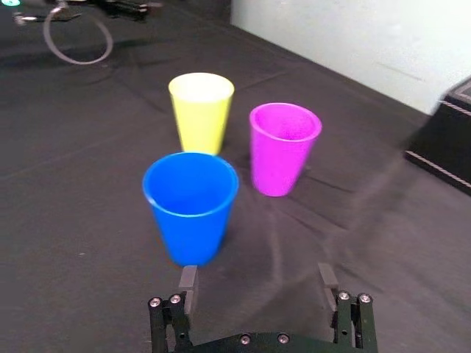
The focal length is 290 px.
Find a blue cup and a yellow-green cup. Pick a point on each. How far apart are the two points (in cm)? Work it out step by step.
Blue cup: pixel (190, 204), depth ~ 26.1 cm
Yellow-green cup: pixel (202, 111), depth ~ 28.6 cm
Offset across the image ~ 9.0 cm
Depth offset = 28.6 - 26.1 = 2.5 cm
Straight-line distance = sqrt(offset across the image**2 + depth offset**2) = sqrt(9.0**2 + 2.5**2) = 9.3 cm
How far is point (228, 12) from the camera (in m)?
0.906
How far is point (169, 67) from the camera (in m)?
0.512
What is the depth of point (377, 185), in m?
0.343
